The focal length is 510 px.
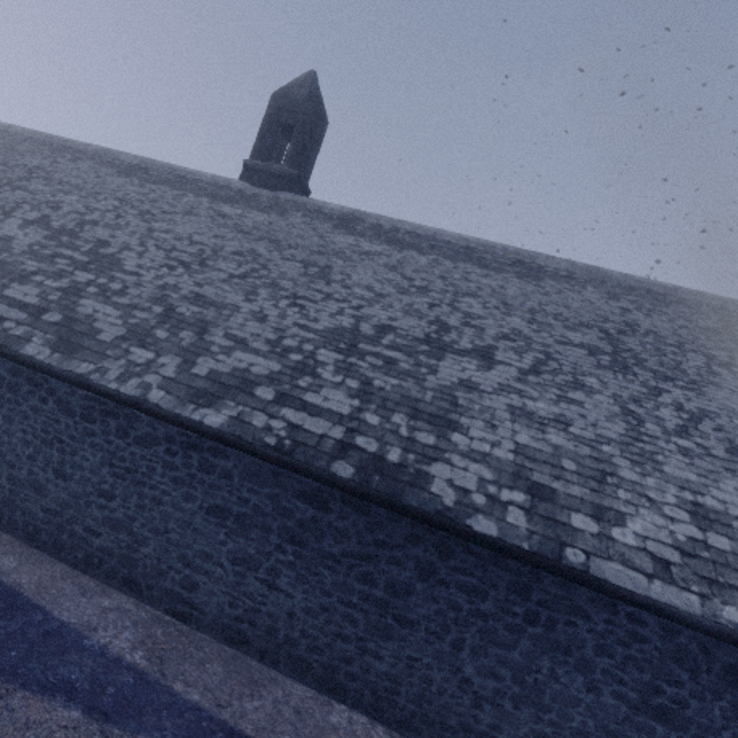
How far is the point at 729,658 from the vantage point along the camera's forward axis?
683cm

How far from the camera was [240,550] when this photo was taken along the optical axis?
25.0 feet

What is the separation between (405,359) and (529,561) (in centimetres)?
407

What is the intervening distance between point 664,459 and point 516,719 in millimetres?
4468

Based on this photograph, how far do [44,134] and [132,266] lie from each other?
31.8 feet

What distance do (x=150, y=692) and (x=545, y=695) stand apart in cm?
492

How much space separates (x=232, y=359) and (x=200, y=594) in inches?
150

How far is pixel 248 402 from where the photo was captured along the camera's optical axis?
8208mm

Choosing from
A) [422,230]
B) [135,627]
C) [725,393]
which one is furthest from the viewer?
[422,230]

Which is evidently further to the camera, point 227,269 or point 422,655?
point 227,269

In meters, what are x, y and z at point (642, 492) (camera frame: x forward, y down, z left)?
(8.12, 1.79, -3.94)

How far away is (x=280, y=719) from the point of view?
6428mm

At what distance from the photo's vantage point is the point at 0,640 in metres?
5.73

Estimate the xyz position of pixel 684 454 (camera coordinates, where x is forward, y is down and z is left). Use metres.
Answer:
(8.88, 1.33, -4.94)

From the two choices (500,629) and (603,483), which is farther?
(603,483)

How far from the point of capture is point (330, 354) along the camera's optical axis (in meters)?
9.51

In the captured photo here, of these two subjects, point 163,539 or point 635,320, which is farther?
point 635,320

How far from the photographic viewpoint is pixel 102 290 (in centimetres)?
997

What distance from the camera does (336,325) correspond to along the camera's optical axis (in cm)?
1032

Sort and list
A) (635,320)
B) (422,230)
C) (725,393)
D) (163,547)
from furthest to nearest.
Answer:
1. (422,230)
2. (635,320)
3. (725,393)
4. (163,547)

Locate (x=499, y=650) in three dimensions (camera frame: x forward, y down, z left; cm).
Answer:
(711, 367, -165)

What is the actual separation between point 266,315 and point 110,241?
4.71 meters

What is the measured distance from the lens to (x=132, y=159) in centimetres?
1553
